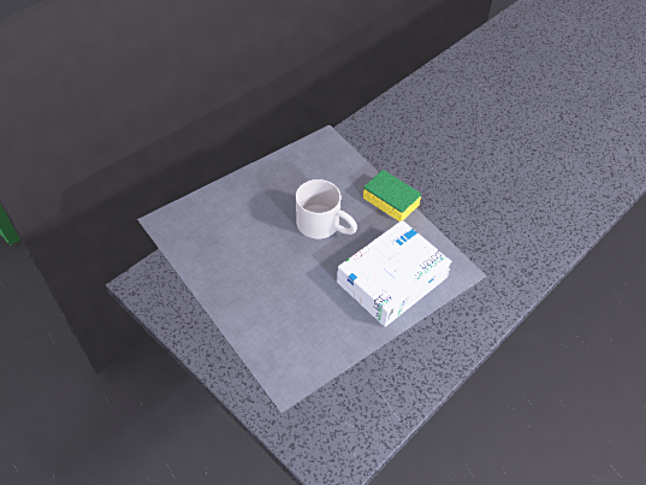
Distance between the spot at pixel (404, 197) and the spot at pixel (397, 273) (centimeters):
17.1 cm
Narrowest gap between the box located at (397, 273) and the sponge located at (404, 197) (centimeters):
3.1 cm
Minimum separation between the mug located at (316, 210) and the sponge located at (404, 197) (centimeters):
6.0 cm
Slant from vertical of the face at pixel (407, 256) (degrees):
90°
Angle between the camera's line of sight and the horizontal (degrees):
53°
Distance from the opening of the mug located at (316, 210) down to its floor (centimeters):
6.2 cm
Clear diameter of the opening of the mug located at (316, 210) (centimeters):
7.1 cm
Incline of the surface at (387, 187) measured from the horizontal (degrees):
0°
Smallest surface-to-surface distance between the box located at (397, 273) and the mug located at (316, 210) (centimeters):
3.9 cm
